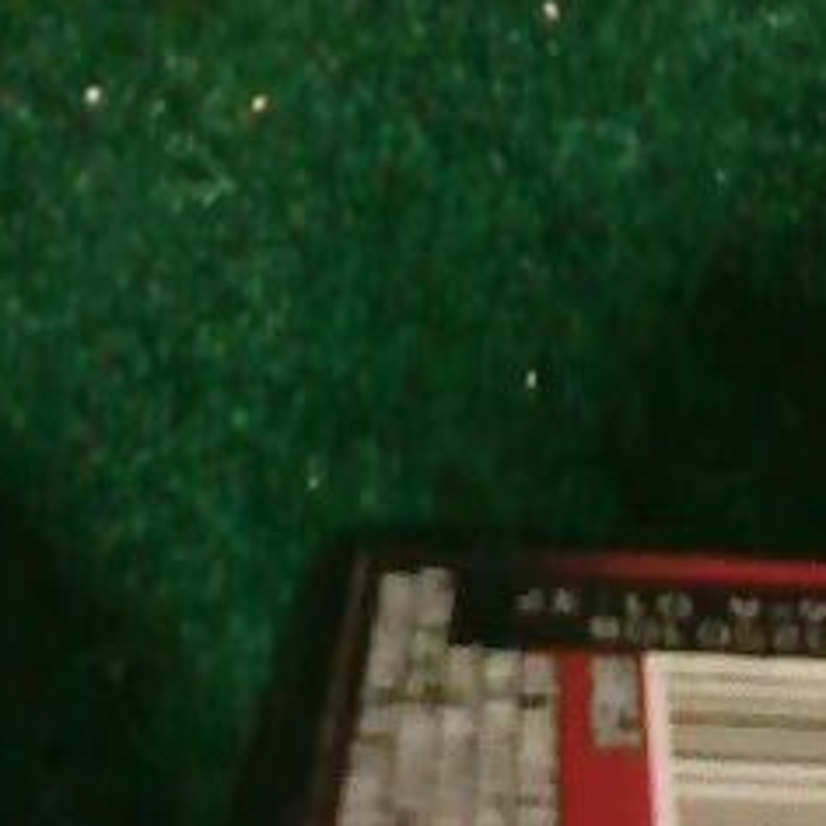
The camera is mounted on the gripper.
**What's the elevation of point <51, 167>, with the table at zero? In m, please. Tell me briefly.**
It's 0.000 m up.

